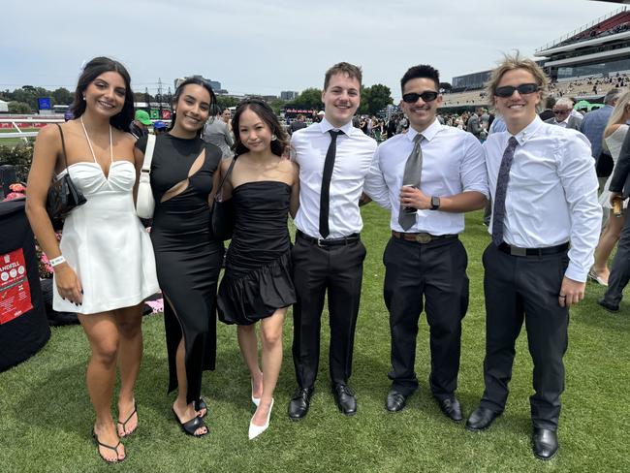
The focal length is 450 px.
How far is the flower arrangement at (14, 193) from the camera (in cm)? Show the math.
Edges: (5, 196), (25, 196)
Real size ≈ 22.6 cm
Size in pixels = 25 - 5 = 20 px
Depth = focal length × real size / size in pixels = 450 × 22.6 / 20 = 508.5 cm
